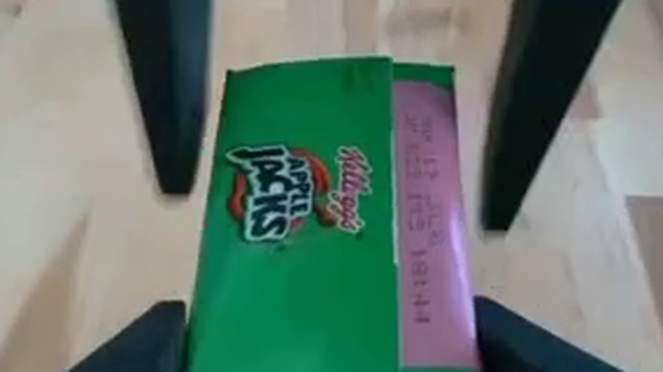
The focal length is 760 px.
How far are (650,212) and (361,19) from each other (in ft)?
0.501

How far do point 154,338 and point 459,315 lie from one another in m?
0.037

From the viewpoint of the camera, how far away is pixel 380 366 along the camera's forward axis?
0.089 metres

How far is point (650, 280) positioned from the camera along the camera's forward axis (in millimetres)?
252

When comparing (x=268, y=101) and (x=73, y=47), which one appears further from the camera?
(x=73, y=47)

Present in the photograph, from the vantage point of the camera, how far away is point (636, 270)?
0.254 meters

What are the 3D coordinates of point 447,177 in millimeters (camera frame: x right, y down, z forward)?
(16, -1, 109)

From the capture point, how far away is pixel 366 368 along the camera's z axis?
88 mm

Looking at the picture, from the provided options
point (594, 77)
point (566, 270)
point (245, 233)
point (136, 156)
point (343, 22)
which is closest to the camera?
point (245, 233)

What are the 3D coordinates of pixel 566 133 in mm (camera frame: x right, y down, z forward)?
(89, -20, 299)

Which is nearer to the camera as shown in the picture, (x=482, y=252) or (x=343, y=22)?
(x=482, y=252)

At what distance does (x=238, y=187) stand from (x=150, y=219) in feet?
0.562

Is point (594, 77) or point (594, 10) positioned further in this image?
point (594, 77)

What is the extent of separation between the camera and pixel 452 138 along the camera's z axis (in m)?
0.114

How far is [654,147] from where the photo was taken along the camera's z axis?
0.293 metres

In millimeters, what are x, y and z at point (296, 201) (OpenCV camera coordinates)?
(-5, 2, 106)

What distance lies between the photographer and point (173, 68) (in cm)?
12.5

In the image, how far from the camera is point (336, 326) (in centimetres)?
9.2

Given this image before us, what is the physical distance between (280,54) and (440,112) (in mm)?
227

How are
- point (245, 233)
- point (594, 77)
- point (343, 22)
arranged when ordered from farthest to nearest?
1. point (343, 22)
2. point (594, 77)
3. point (245, 233)

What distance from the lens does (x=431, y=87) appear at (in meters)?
0.122

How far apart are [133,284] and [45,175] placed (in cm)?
6.9

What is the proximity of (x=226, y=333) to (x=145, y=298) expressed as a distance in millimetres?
164
